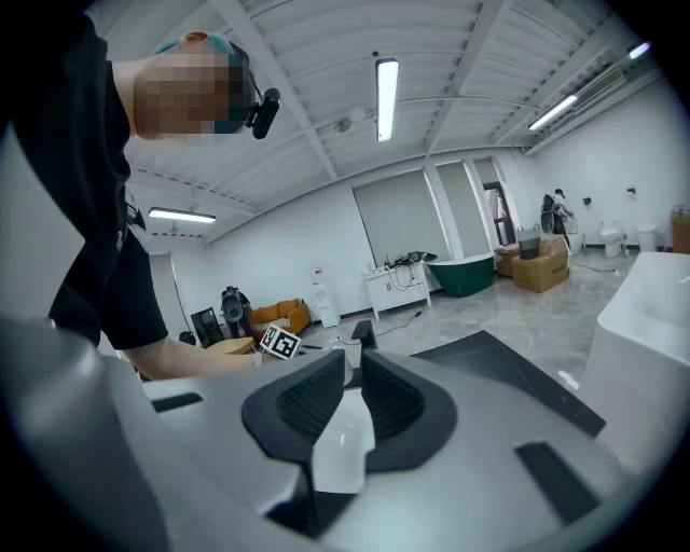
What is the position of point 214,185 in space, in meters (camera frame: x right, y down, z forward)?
(-2.065, -1.301, 1.869)

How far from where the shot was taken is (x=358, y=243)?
314.9cm

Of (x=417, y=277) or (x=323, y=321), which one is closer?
(x=417, y=277)

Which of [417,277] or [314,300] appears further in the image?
[314,300]

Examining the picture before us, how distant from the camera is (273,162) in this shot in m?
2.050

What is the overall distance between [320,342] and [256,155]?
2.906 meters

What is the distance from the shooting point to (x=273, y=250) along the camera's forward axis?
3.308 meters

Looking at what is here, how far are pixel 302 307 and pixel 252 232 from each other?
2059mm

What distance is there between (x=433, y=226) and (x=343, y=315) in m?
2.598

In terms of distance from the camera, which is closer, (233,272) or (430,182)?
(430,182)

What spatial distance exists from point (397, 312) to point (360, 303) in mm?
766

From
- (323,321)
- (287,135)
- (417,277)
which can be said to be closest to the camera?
(287,135)

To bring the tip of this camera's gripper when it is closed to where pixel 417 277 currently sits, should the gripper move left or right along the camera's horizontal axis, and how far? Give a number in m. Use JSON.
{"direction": "right", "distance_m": 1.112}

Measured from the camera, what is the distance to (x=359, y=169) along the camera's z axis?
2784mm

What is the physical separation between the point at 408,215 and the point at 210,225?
14.730 feet

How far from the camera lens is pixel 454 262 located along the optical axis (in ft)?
8.856

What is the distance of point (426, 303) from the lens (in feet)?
9.021

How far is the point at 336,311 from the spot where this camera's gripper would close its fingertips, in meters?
3.245

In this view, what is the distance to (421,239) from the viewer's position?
3.101m

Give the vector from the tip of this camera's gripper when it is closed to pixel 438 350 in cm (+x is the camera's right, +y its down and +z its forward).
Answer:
(30.7, 21.8, 37.9)

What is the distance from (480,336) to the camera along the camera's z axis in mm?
454

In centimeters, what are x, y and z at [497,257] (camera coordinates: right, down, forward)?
(280.7, -28.0, 247.9)

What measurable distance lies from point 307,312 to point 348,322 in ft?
3.006

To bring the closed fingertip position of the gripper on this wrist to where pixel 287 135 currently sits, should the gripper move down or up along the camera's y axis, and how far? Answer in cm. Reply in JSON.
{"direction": "up", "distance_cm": 177.8}

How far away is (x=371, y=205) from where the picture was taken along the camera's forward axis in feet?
10.314

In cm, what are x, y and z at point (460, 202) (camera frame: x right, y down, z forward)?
(231.6, -146.2, 288.2)

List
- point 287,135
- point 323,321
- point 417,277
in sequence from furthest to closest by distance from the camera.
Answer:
1. point 323,321
2. point 417,277
3. point 287,135
